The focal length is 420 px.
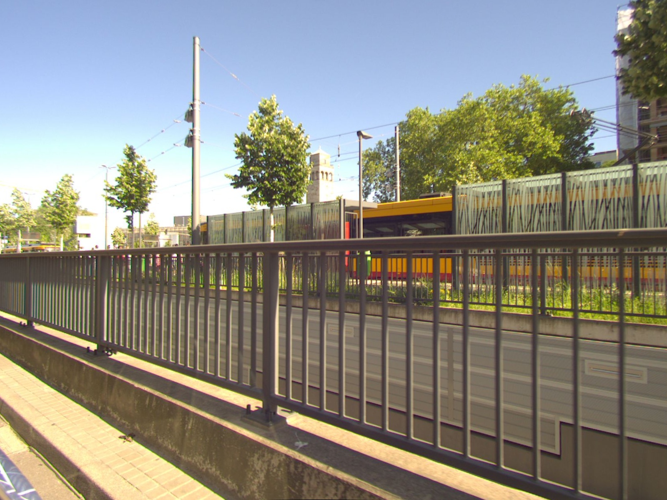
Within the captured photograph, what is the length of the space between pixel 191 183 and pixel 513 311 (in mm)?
12921

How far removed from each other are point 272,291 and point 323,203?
3355 millimetres

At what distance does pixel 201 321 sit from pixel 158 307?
8.98ft

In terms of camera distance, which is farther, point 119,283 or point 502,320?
point 502,320

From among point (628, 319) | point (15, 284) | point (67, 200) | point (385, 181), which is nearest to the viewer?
point (15, 284)

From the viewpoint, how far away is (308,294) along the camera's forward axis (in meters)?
10.6

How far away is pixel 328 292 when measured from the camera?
9.72m

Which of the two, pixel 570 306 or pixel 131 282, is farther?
pixel 570 306

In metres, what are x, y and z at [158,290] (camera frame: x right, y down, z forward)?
(-6.21, 1.39, 14.56)

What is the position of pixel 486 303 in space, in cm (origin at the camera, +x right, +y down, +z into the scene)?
(267, 90, 732)

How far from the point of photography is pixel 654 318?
6625mm

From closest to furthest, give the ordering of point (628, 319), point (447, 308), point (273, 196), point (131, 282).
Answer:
point (131, 282) < point (628, 319) < point (447, 308) < point (273, 196)

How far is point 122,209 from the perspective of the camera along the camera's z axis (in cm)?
1920

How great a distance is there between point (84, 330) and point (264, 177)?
1261 centimetres

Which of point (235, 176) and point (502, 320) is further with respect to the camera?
point (235, 176)

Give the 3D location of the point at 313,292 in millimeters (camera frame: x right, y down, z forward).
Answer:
(-494, 997, 10025)

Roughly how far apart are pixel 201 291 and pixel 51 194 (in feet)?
63.1

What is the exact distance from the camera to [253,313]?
1106cm

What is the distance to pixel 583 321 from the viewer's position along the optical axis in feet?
20.6

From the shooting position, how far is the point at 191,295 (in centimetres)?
1311

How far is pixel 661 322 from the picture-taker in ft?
19.6

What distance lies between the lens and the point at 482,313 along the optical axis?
7.23m

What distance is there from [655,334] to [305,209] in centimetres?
987
